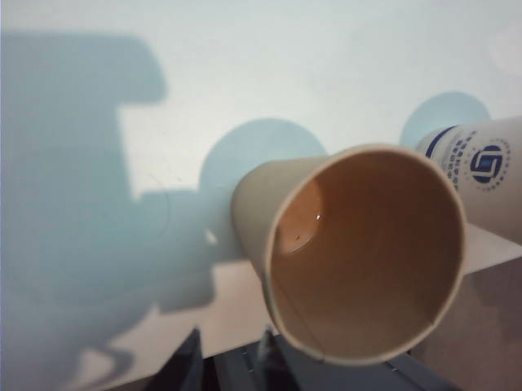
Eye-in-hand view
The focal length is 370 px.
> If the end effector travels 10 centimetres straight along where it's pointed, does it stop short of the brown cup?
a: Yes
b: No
b: No
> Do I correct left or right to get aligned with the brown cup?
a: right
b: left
a: right
